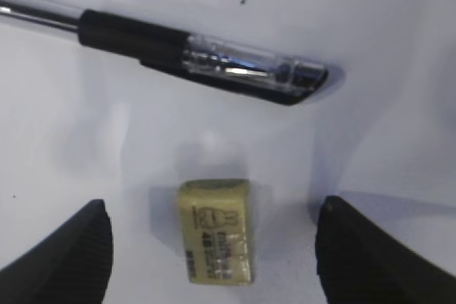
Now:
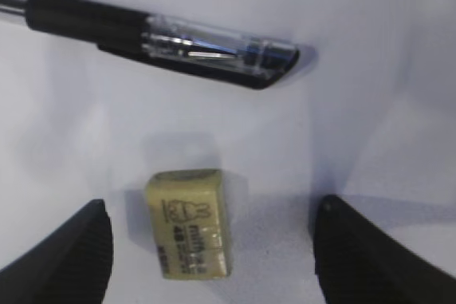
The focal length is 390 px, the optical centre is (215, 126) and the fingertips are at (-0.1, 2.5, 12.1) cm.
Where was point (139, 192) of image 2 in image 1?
[168, 199]
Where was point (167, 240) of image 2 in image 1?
[195, 245]
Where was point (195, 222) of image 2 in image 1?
[223, 229]
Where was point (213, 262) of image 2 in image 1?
[238, 268]
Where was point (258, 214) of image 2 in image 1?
[281, 221]
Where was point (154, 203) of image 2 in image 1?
[185, 209]
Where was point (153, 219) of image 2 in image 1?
[183, 224]
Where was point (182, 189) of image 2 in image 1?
[212, 197]
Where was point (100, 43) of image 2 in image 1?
[143, 59]
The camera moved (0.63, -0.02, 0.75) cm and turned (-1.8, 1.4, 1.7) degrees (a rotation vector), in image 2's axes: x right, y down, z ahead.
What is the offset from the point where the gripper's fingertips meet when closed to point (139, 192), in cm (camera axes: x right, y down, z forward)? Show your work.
Match in image 1: (168, 199)
Lens distortion: small
With the camera's turn undone = (168, 199) rotated by (1.8, -1.4, -1.7) degrees = (161, 188)
Parallax in x = 161 − 139 = 22 px
Pixels from centre = 161 − 215 = -54 px
Depth = (focal length × move right − pixels from centre × move ahead) / parallax = (390 × 0.63 − (-54) × 0.75) / 22 = (245.7 − (-40.5)) / 22 = 286.2 / 22 = 13.0 cm
Right of the camera = (x − centre x) × depth / focal length = (139 − 215) × 13.0 / 390 = -2.5 cm
Down from the camera = (y − centre y) × depth / focal length = (192 − 126) × 13.0 / 390 = 2.2 cm
Offset = (right, down, depth) − fingertips = (-2.5, 2.2, 13.0) − (-0.1, 2.5, 12.1) = (-2.4, -0.3, 0.9) cm
Between the fingers? maybe
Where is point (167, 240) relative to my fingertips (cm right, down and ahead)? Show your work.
Match in image 1: (195, 245)
Lens distortion: small
With the camera's turn undone = (195, 245) rotated by (1.8, -1.4, -1.7) degrees = (189, 233)
Parallax in x = 189 − 167 = 22 px
Pixels from centre = 189 − 215 = -26 px
Depth = (focal length × move right − pixels from centre × move ahead) / parallax = (390 × 0.63 − (-26) × 0.75) / 22 = (245.7 − (-19.5)) / 22 = 265.2 / 22 = 12.1 cm
Right of the camera = (x − centre x) × depth / focal length = (167 − 215) × 12.1 / 390 = -1.5 cm
Down from the camera = (y − centre y) × depth / focal length = (240 − 126) × 12.1 / 390 = 3.5 cm
Offset = (right, down, depth) − fingertips = (-1.5, 3.5, 12.1) − (-0.1, 2.5, 12.1) = (-1.4, 1.0, 0.0) cm
Between the fingers? yes
